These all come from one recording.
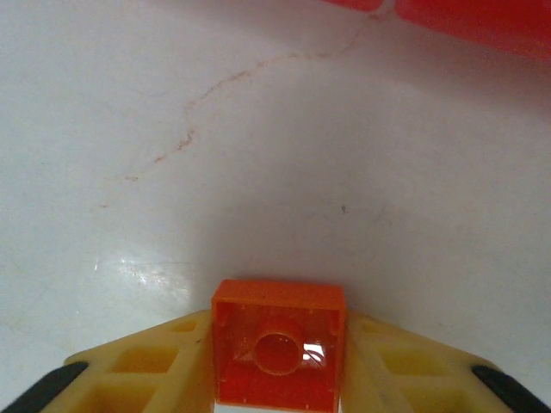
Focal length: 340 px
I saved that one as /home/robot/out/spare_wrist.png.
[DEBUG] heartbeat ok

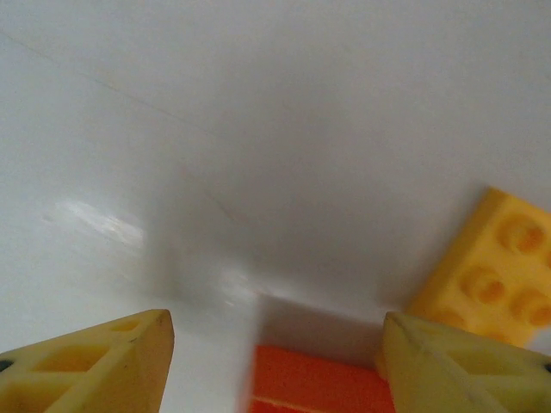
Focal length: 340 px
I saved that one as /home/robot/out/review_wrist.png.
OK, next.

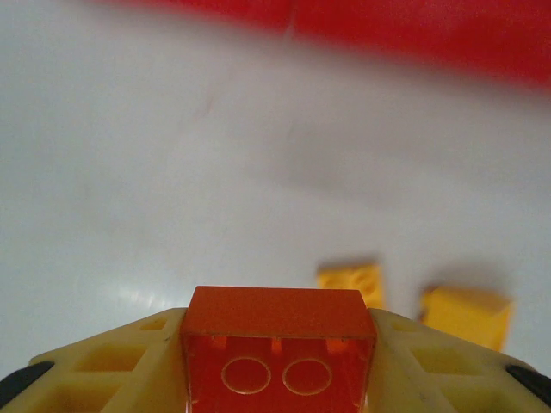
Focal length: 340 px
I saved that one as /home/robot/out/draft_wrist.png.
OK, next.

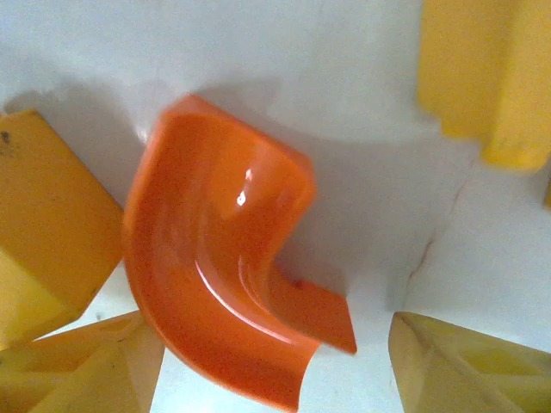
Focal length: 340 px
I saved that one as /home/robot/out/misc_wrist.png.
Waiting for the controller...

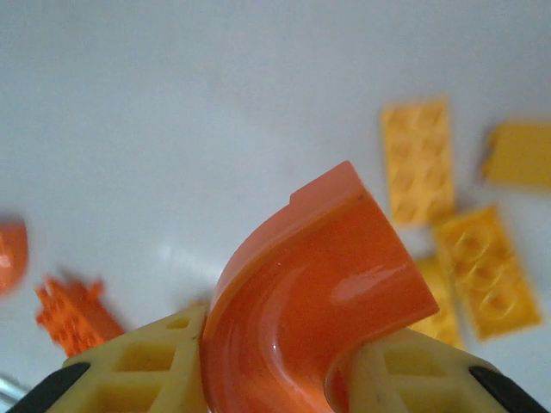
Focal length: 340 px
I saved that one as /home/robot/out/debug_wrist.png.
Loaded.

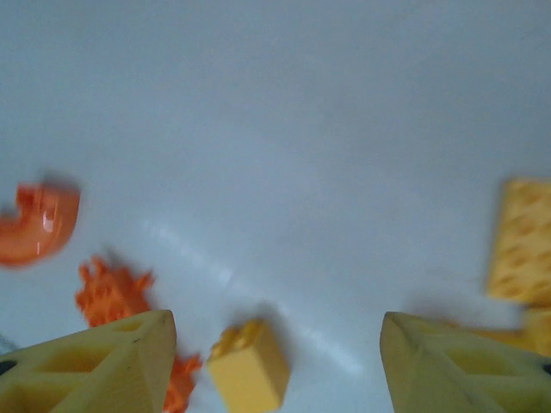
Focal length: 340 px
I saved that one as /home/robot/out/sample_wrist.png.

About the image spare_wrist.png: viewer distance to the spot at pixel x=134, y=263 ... 0.096 m.
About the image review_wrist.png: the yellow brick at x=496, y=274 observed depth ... 0.088 m.
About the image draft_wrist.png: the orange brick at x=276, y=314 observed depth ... 0.078 m.
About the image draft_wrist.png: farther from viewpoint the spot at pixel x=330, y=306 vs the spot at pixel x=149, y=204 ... The spot at pixel x=149, y=204.
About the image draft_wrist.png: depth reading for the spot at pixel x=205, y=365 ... 0.079 m.
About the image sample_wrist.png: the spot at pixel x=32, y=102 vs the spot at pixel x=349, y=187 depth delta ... 0.034 m.
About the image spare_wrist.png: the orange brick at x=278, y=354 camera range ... 0.083 m.
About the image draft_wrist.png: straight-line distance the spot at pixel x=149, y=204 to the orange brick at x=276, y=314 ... 0.127 m.
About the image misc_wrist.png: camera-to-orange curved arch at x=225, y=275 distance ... 0.085 m.
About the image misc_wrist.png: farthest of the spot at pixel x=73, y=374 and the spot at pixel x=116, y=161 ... The spot at pixel x=116, y=161.
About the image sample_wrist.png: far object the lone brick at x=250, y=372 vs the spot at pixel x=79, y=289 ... The spot at pixel x=79, y=289.
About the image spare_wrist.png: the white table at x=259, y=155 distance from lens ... 0.084 m.
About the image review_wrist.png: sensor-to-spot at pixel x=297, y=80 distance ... 0.083 m.
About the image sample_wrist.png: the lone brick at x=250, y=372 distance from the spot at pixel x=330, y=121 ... 0.147 m.
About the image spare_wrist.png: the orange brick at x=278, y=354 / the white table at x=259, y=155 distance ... 0.050 m.
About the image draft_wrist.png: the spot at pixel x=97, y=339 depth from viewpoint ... 0.073 m.
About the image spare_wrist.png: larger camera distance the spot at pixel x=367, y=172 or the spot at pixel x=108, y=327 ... The spot at pixel x=108, y=327.
